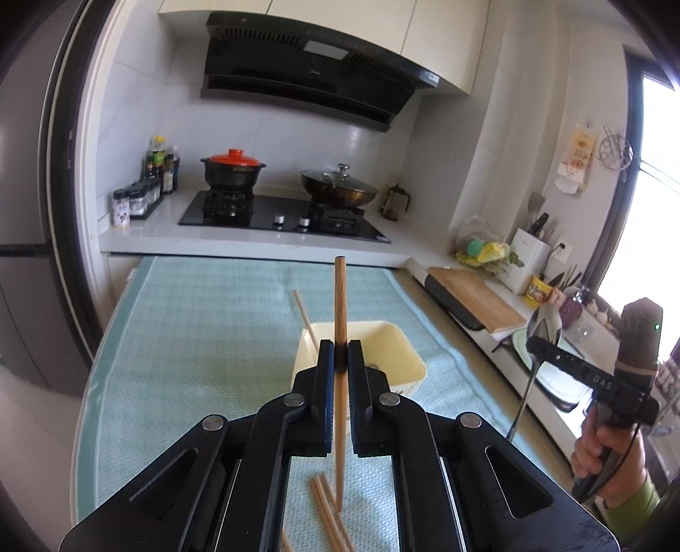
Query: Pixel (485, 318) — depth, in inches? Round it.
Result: 25 inches
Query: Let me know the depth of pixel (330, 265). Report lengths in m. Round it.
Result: 0.82 meters
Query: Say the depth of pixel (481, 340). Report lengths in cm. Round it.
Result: 61 centimeters
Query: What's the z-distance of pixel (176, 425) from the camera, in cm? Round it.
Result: 28 centimeters
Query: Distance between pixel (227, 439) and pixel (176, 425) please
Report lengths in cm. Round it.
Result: 34 centimeters
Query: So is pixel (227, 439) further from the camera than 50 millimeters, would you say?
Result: Yes
